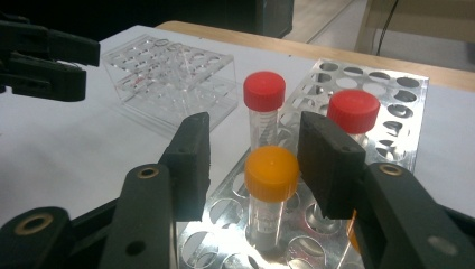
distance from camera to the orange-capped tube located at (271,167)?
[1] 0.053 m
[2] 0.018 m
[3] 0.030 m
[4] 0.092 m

[4]

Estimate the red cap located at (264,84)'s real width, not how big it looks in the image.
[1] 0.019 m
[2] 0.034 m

[1]

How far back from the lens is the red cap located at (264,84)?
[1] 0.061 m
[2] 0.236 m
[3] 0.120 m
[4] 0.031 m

[3]

